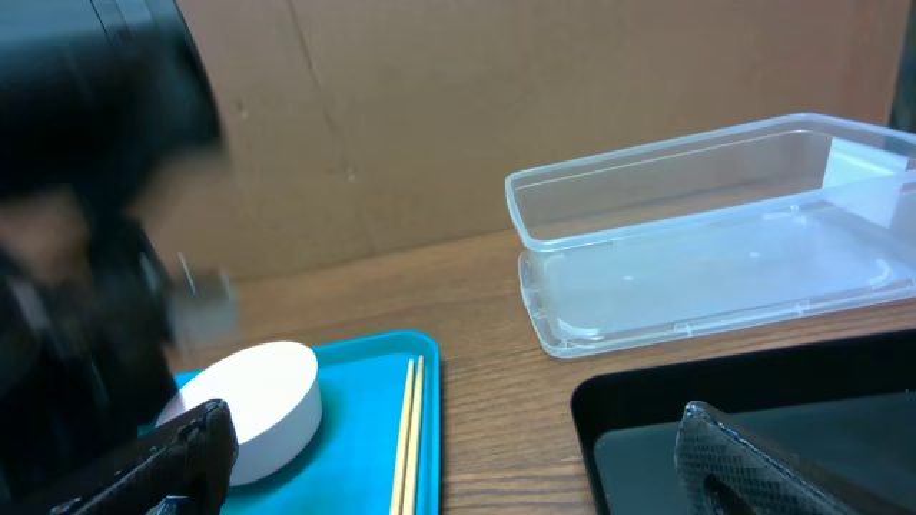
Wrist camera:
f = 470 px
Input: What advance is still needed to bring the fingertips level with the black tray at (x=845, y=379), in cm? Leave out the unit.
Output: 15.6
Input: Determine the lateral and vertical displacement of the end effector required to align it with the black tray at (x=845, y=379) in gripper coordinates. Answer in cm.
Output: right 24.0, then down 11.6
